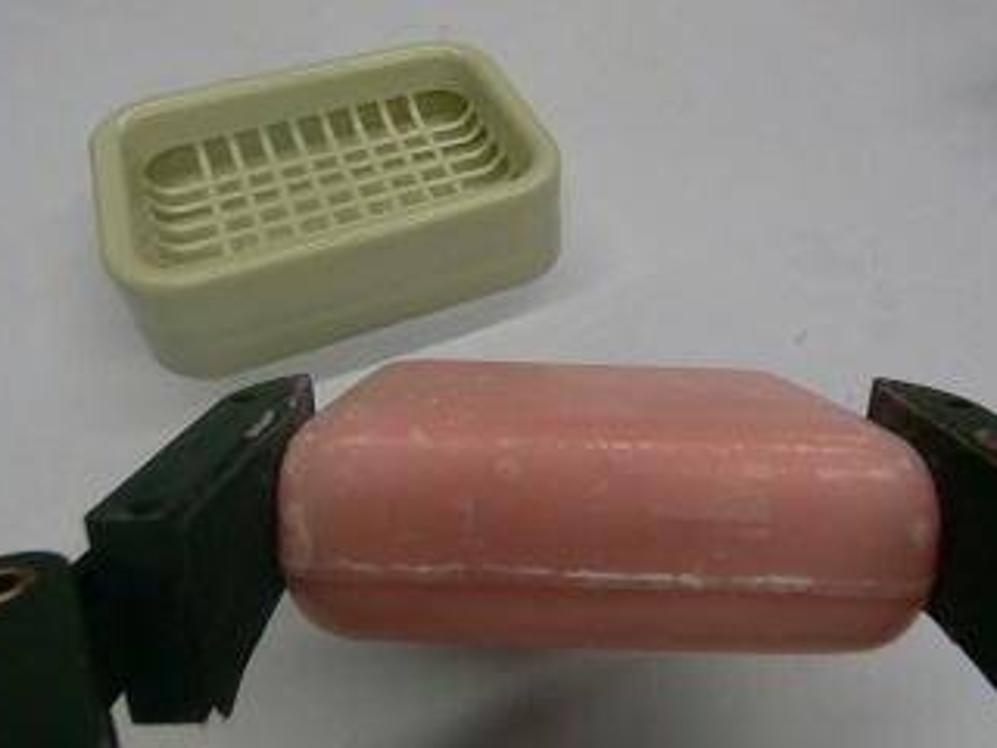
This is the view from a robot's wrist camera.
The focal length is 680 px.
toward the pink soap bar, the camera-relative depth direction for the pale green soap dish located at (325, 194): closer
Carrying the pale green soap dish located at (325, 194) to the pink soap bar means a horizontal move to the right in the frame.
For the pale green soap dish located at (325, 194) versus the pink soap bar in the camera frame, the vertical direction is up.
